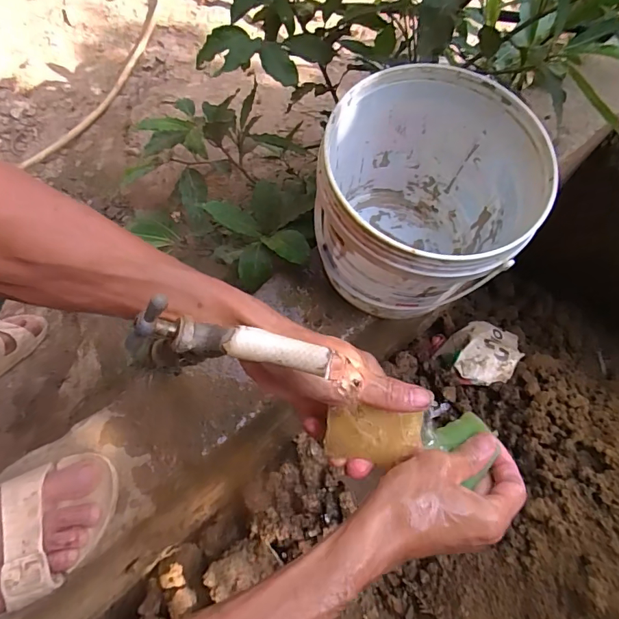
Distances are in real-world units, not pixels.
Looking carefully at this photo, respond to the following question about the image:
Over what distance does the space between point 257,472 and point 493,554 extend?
413mm

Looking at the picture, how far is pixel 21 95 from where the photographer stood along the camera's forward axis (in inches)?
45.04

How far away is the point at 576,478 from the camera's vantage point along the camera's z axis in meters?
0.68

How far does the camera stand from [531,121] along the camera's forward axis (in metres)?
0.38

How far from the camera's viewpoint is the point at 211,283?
1.001ft

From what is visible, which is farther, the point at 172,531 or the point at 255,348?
the point at 172,531

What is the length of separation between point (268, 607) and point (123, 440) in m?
0.24

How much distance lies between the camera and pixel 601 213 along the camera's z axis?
2.609 ft

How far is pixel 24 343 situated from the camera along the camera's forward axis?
791 mm

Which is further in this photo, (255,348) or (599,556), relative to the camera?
(599,556)

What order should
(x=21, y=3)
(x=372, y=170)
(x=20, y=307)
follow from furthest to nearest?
(x=21, y=3)
(x=20, y=307)
(x=372, y=170)

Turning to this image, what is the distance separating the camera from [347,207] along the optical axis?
13.61 inches

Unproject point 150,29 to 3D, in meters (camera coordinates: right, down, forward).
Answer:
(-0.428, -0.754, 1.196)

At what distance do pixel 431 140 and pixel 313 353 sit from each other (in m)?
0.31

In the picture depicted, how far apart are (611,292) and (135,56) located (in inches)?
49.64

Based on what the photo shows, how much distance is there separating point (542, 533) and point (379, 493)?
0.49 m

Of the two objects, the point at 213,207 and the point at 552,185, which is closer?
the point at 552,185

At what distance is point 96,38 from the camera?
1201mm

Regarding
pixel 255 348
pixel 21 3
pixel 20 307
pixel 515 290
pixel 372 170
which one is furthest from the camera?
pixel 21 3

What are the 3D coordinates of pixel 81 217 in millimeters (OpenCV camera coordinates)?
(-142, -57, 276)

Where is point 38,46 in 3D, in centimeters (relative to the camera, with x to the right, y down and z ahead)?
(-74.3, -72.2, 121.7)

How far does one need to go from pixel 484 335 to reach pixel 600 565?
1.430 ft

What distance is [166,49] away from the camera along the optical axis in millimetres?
1157
